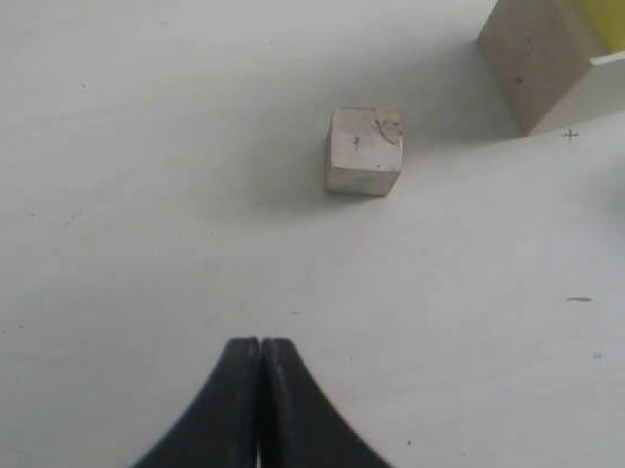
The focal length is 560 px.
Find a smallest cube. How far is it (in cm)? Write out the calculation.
Location: (366, 136)
Opposite edges: (363, 193), (366, 108)
Size in the image = √((366 − 363)² + (193 − 108)²) = 85 px
Physical size ≈ 5.0 cm
Distance = focal length × physical size / size in the image = 560 × 5.0 / 85 = 32.9 cm
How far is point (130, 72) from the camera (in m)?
0.383
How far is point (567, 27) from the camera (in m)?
0.294
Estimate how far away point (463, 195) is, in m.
0.348
